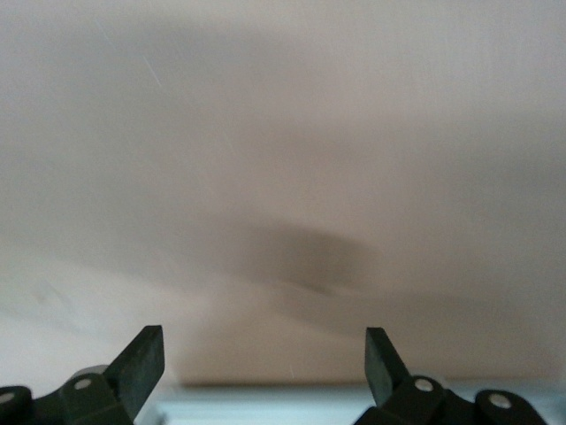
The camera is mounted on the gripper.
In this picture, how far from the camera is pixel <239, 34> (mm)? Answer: Pixel <239, 34> is at a depth of 145 mm.
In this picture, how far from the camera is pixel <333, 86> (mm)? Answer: Pixel <333, 86> is at a depth of 149 mm.
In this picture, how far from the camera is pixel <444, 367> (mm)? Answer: Pixel <444, 367> is at a depth of 215 mm.
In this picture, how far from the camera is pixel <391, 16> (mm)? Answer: Pixel <391, 16> is at a depth of 135 mm.
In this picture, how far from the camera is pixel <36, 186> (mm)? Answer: Pixel <36, 186> is at a depth of 193 mm.
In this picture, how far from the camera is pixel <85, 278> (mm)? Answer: Pixel <85, 278> is at a depth of 219 mm.
